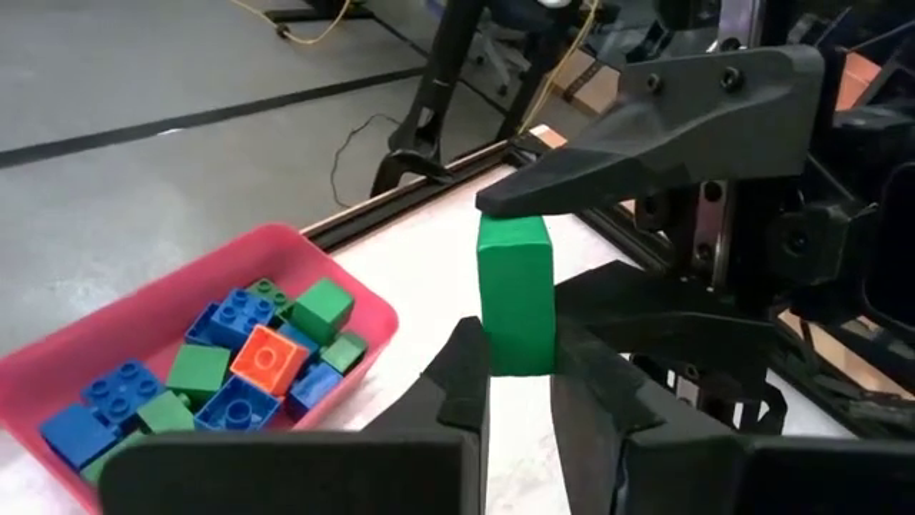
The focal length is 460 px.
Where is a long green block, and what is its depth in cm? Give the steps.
Location: (202, 362)
Edge pixels: (189, 398), (206, 346)
Apparent size = sqrt((206 - 189)^2 + (398 - 346)^2) = 55 px
Real size ≈ 3.2 cm
Distance from the camera = focal length * real size / apparent size = 460 * 3.2 / 55 = 26.8 cm
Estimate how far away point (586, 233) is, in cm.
64.0
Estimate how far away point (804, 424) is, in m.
0.513
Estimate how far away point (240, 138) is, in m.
1.737
